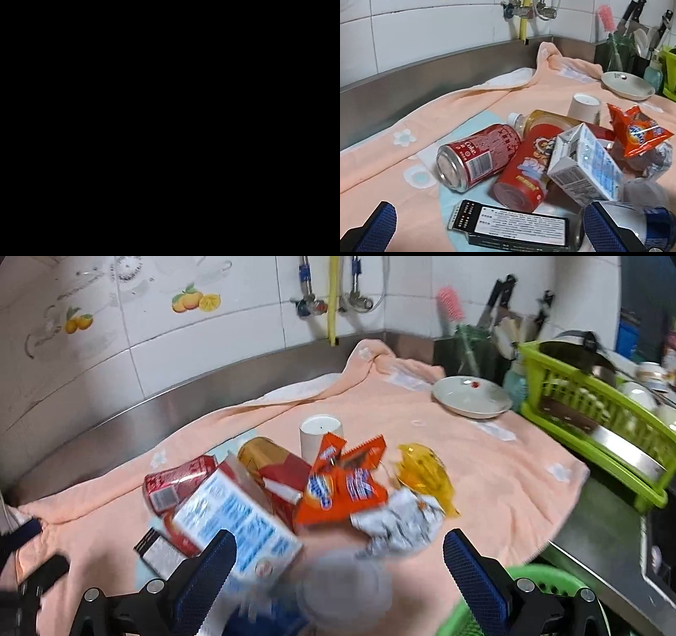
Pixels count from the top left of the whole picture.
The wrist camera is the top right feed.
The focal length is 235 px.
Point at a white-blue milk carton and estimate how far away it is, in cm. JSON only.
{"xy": [585, 168], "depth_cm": 21.8}
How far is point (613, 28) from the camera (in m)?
0.66
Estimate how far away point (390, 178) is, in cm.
32.2
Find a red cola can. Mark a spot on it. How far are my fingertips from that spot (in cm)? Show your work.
Where the fingertips would meet: pixel (489, 199), depth ~ 13.1 cm
Red cola can: pixel (479, 157), depth ~ 28.0 cm
Forward = object depth - fingertip depth = 28.0 - 13.1 = 14.9 cm
Right of the fingertips ~ -1.2 cm
Down from the fingertips ~ -1.3 cm
Straight-line distance = sqrt(forward**2 + right**2 + down**2) = sqrt(14.9**2 + (-1.2)**2 + (-1.3)**2) = 15.0 cm
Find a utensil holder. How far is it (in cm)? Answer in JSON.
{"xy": [621, 52], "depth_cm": 70.0}
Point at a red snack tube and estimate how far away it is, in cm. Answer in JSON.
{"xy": [524, 174], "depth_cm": 25.4}
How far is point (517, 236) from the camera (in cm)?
23.0
